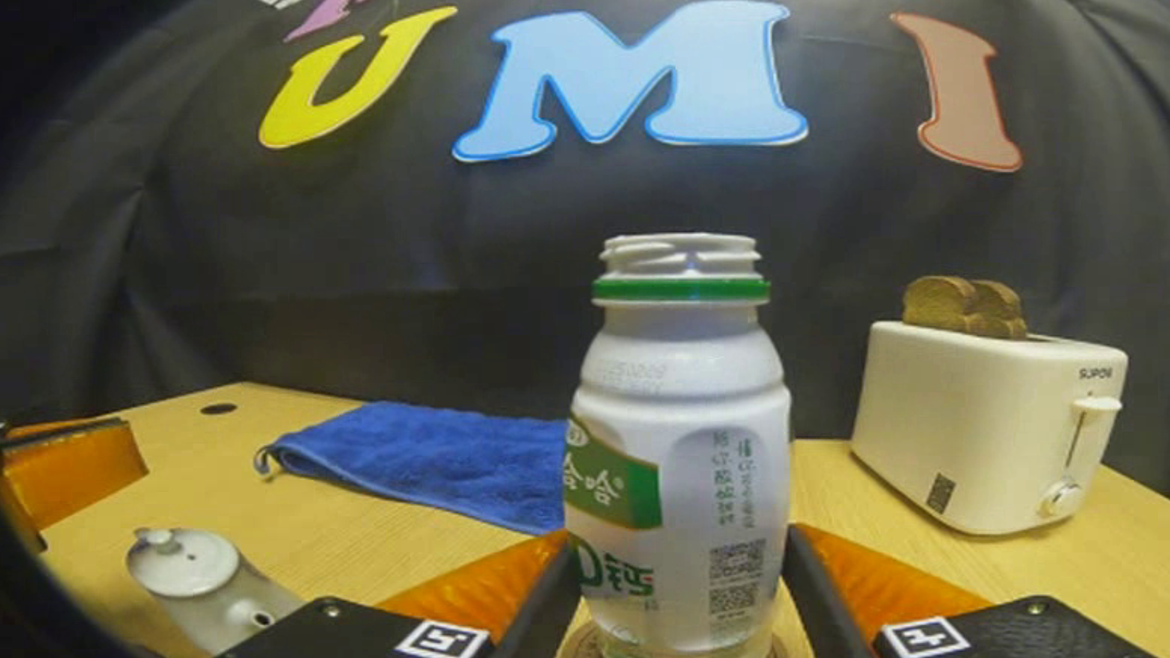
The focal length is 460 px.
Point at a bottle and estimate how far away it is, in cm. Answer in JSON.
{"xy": [682, 405], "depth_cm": 9.5}
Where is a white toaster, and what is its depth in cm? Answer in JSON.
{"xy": [983, 427], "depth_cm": 21.7}
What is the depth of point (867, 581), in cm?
9.8
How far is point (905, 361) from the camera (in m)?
0.311
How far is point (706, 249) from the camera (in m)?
0.096
